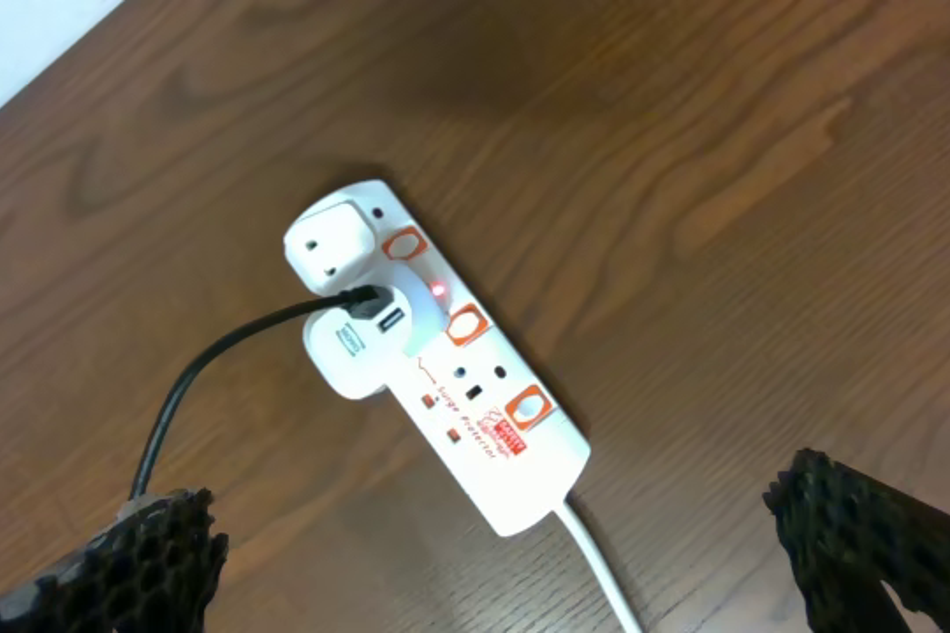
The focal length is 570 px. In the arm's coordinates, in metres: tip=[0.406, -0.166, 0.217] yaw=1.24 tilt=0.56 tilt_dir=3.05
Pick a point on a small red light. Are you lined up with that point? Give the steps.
Small red light: at (438, 287)
Where the gripper would land: (531, 425)
Error right in the picture ~ -0.048 m
Error up in the picture ~ 0.072 m
Picture right, in the arm's axes = (cos(yaw), sin(yaw)) = (cos(1.24), sin(1.24)) = (0.325, 0.946)
Picture up, in the arm's axes = (-sin(yaw), cos(yaw)) = (-0.946, 0.325)
Move = error right * picture right + error up * picture up = -0.048 * (0.325, 0.946) + 0.072 * (-0.946, 0.325) = (-0.084, -0.022) m
New position = tip + move = (0.406, -0.166) + (-0.084, -0.022) = (0.322, -0.188) m
Length of the move = sqrt((-0.084)**2 + (-0.022)**2) = 0.087 m
Lined up (within 0.02 m)? 0.087 >= 0.02, so no
